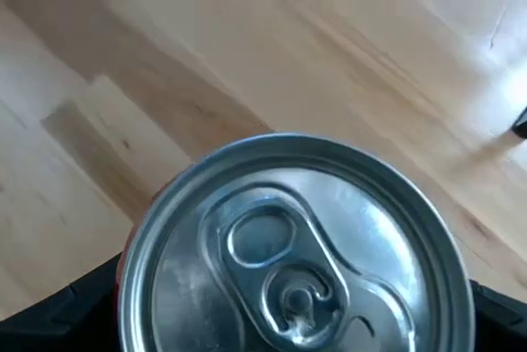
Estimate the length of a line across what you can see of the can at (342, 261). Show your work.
Physical size ≈ 6.1 cm
Edge pixels: (126, 261), (461, 261)
Size in the image = 461 − 126 = 335 px
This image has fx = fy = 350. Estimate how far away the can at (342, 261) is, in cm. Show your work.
Distance from the camera = focal length × physical size ÷ size in the image = 350 × 6.1 ÷ 335 = 6.4 cm
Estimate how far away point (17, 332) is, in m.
0.048
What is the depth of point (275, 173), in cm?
6.8
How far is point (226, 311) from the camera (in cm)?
6.3
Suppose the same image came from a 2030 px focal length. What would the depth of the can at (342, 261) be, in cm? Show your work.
Distance from the camera = focal length × physical size ÷ size in the image = 2030 × 6.1 ÷ 335 = 37.0 cm
